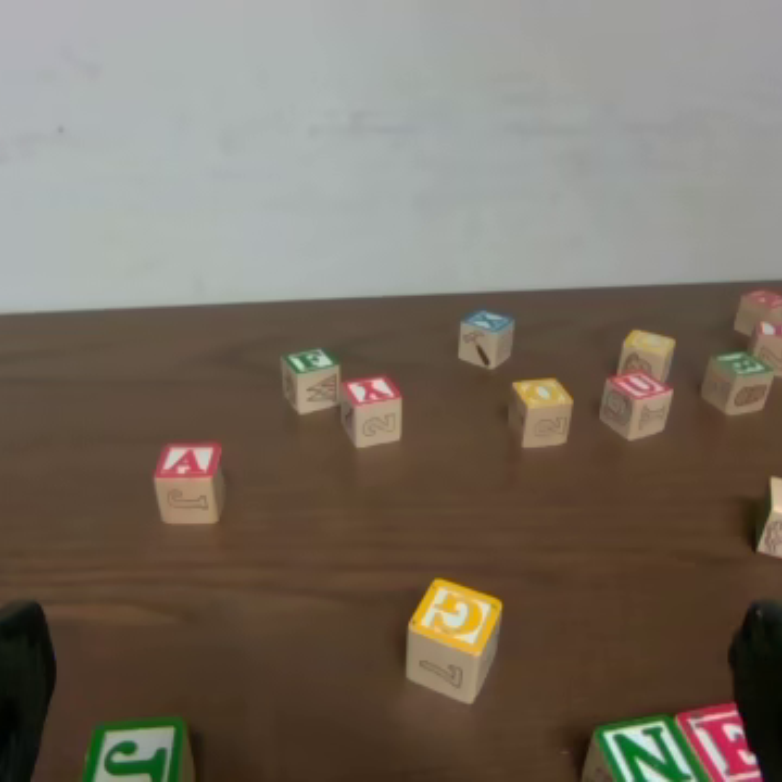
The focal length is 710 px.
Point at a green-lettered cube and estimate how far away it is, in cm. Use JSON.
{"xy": [137, 752], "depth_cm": 22.7}
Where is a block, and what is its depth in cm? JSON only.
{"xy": [452, 631], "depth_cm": 27.2}
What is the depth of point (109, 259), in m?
0.583
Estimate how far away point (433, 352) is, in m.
0.538
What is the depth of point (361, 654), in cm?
29.8
